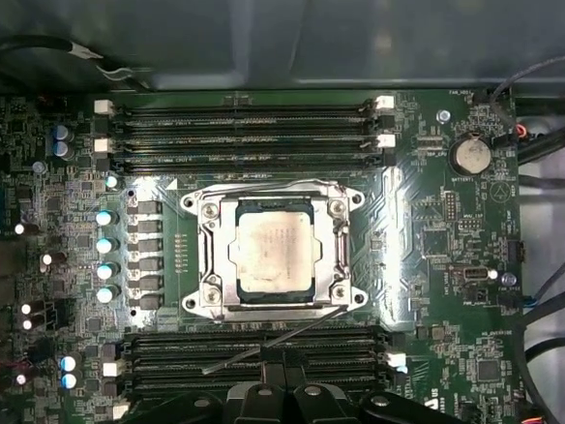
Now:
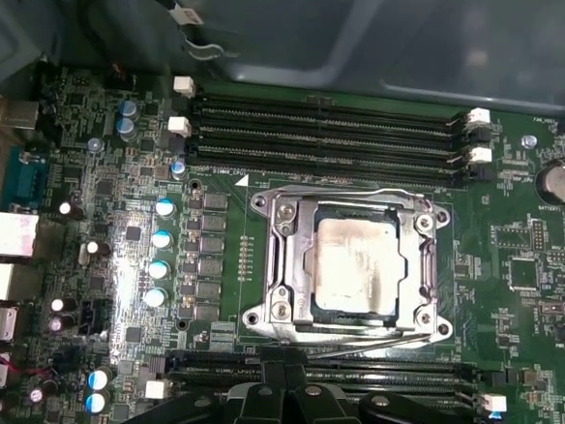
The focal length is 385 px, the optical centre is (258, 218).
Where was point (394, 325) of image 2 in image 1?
[312, 300]
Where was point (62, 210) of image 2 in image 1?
[17, 231]
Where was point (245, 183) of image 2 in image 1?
[174, 187]
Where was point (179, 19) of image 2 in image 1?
[81, 56]
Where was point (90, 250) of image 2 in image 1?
[45, 262]
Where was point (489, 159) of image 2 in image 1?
[392, 144]
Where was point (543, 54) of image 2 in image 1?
[426, 46]
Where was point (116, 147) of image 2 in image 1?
[58, 167]
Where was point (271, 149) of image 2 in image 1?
[194, 153]
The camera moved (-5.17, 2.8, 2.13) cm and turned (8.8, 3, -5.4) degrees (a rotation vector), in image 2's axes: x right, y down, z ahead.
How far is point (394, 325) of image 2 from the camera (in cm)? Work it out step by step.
Same point in image 1: (312, 300)
Lens distortion: small
Corrected for the turn = (312, 300) rotated by (-8.8, -3, 5.4) degrees = (282, 368)
Parallax in x = 282 - 394 = -112 px
Pixels from centre = 282 - 258 = 24 px
Depth = (focal length × move right - pixels from centre × move ahead) / parallax = (385 × (-5.17) - 24 × 2.13) / (-112) = (-1990.45 - 51.12) / (-112) = -2041.57 / (-112) = 18.2 cm
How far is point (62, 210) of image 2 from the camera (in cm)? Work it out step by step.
Same point in image 1: (17, 231)
Lens distortion: small
Corrected for the turn = (17, 231) rotated by (-8.8, -3, 5.4) degrees = (-18, 267)
Parallax in x = -18 - 62 = -80 px
Pixels from centre = -18 - 258 = -276 px
Depth = (focal length × move right - pixels from centre × move ahead) / parallax = (385 × (-5.17) - (-276) × 2.13) / (-80) = (-1990.45 - (-587.88)) / (-80) = -1402.57 / (-80) = 17.5 cm
